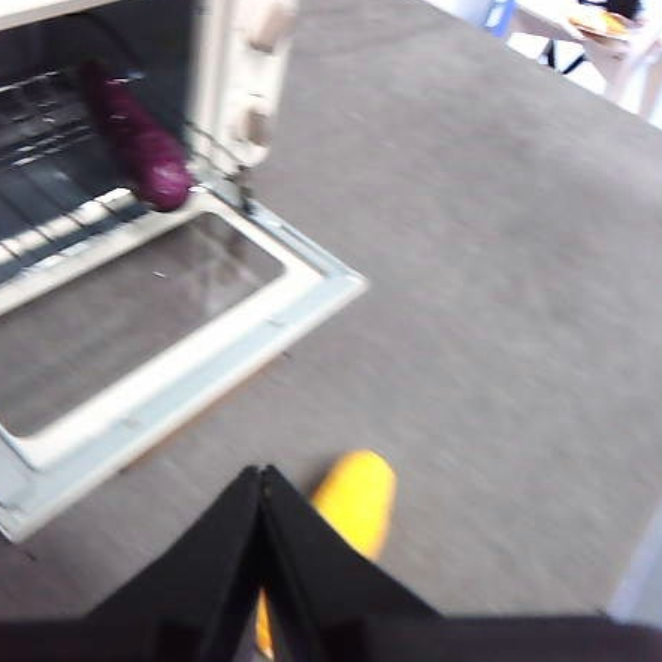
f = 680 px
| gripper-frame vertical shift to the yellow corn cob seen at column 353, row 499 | Down by 13.9 cm. |
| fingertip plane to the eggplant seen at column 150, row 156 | 35.1 cm. |
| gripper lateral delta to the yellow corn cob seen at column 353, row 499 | Right by 5.1 cm. |
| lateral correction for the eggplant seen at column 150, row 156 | Left. |
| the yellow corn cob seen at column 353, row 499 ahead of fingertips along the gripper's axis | 22.1 cm. |
